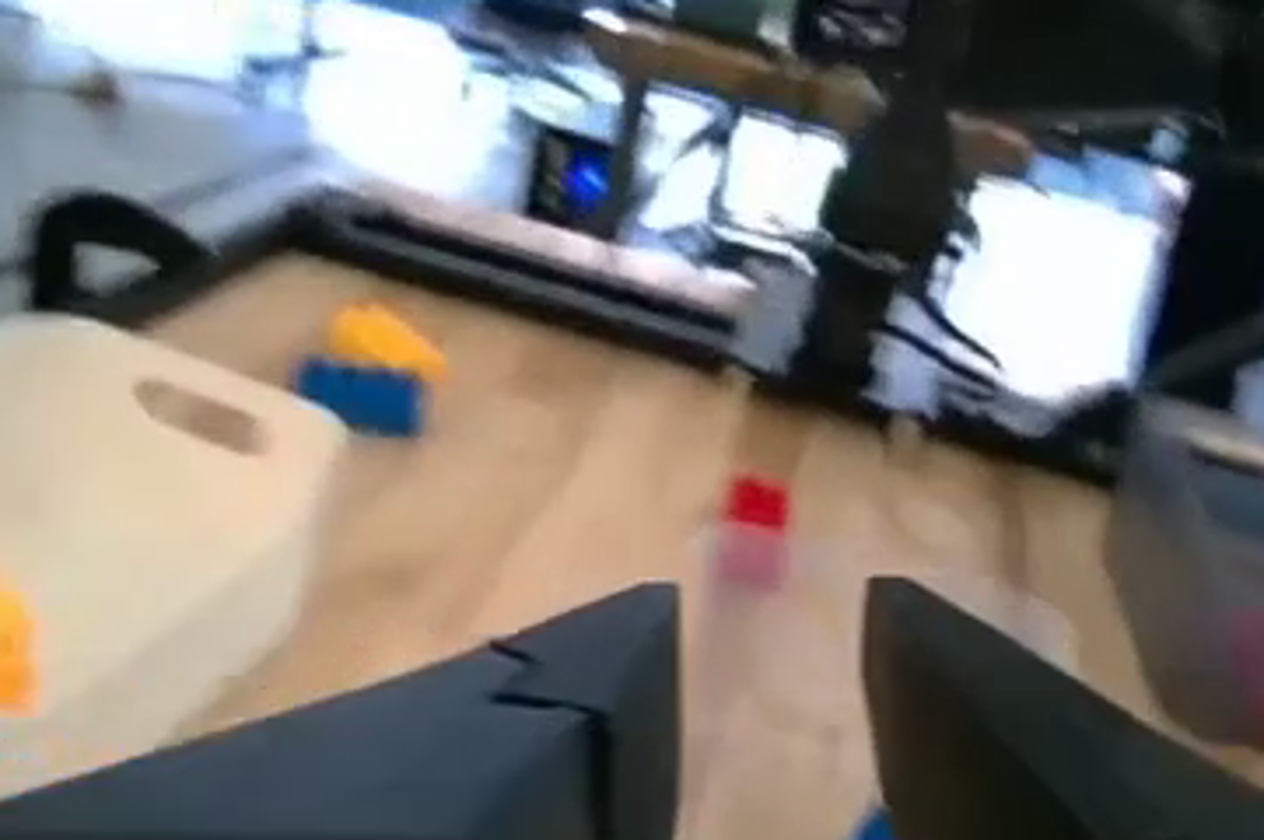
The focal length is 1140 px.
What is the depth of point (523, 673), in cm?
8.2
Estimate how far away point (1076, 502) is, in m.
0.685
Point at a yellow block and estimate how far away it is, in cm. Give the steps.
Pixel: (372, 341)
Opposite edges: (330, 325), (439, 352)
Span in the image = sqrt((439 - 330)^2 + (352 - 325)^2) = 112 px
True span ≈ 6.5 cm
Distance = focal length * true span / span in the image = 1140 * 6.5 / 112 = 66.2 cm
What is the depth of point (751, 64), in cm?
193.2
